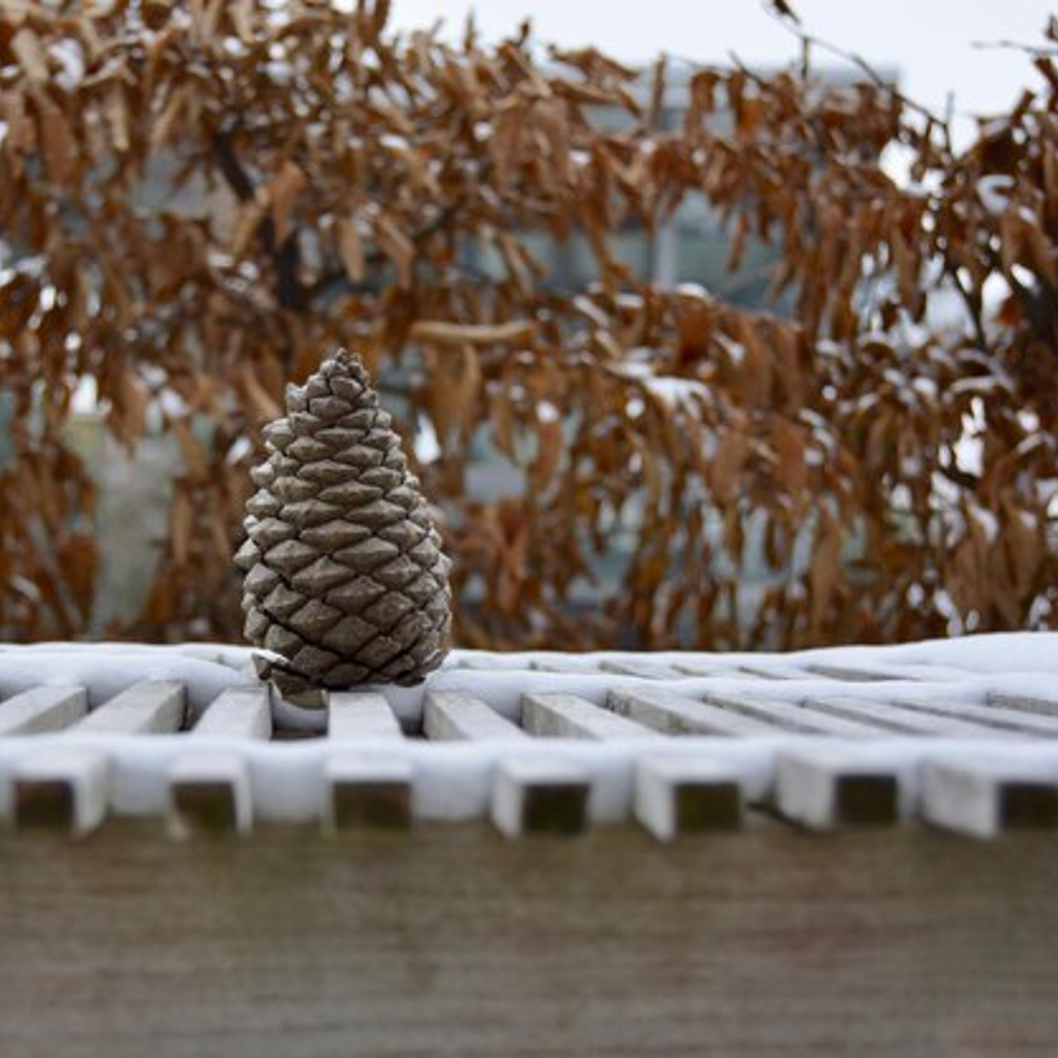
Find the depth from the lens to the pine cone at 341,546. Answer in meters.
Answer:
Roughly 0.665 meters.
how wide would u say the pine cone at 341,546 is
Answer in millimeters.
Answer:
Roughly 78 millimeters.
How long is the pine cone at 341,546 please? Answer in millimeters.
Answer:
My estimate is 127 millimeters.
